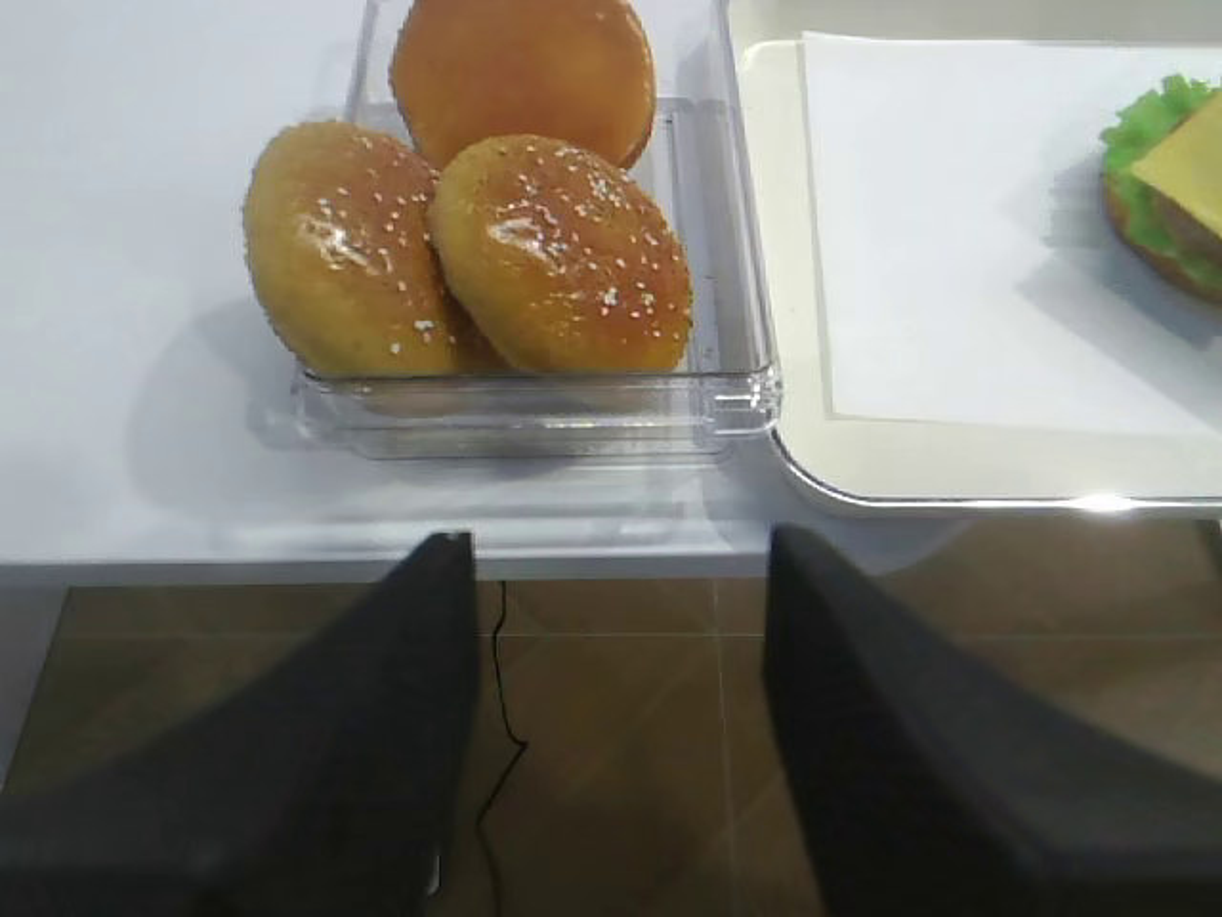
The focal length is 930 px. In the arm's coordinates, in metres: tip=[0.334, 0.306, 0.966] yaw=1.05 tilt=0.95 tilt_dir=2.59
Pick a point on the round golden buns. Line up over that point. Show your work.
Round golden buns: pixel (560, 251)
Where the gripper would land: (589, 827)
Gap right in the picture ≈ -0.011 m
Gap up in the picture ≈ 0.140 m
Picture right, in the arm's axes = (cos(yaw), sin(yaw)) = (cos(1.05), sin(1.05)) = (0.498, 0.867)
Picture up, in the arm's axes = (-sin(yaw), cos(yaw)) = (-0.867, 0.498)
Move = gap right · picture right + gap up · picture up = -0.011 · (0.498, 0.867) + 0.140 · (-0.867, 0.498) = (-0.127, 0.060) m
New position = tip + move = (0.334, 0.306) + (-0.127, 0.060) = (0.207, 0.366) m
Distance to move = √((-0.127)² + 0.060²) = 0.140 m
Lined up before moving (within 0.02 m)? 0.140 ≥ 0.02, so no
